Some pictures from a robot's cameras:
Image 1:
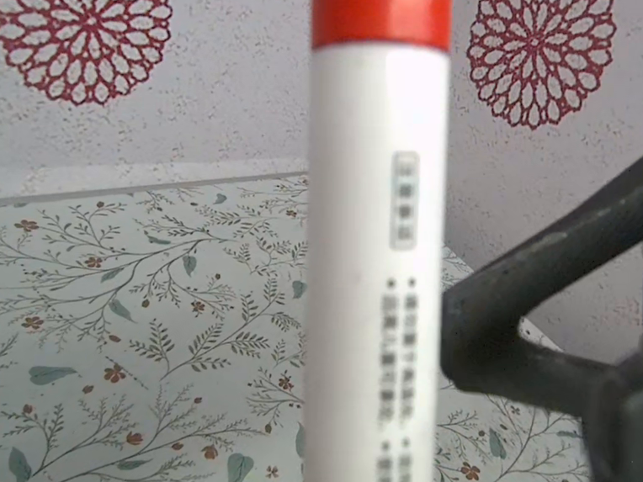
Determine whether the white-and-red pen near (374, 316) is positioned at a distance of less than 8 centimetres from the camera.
Yes
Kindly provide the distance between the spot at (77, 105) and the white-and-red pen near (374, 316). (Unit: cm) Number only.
64.2
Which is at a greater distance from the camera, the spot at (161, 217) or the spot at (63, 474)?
spot at (161, 217)
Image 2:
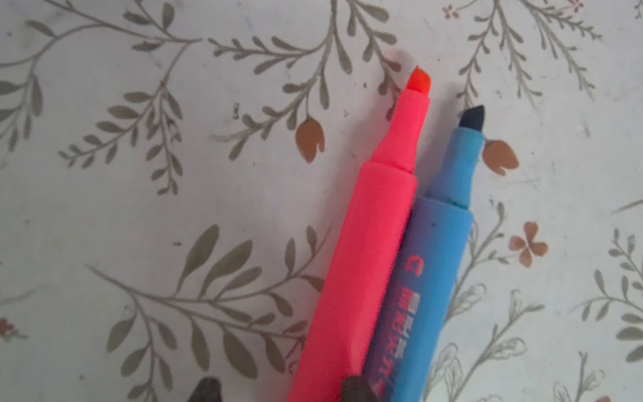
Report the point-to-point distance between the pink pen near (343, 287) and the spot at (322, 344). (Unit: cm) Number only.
1.4
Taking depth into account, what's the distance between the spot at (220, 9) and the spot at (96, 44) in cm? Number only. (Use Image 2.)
3.1
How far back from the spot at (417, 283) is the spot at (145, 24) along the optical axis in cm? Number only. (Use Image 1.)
56.1
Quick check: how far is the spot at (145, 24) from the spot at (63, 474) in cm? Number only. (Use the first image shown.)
42.9
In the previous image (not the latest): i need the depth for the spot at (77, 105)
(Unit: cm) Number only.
63.0
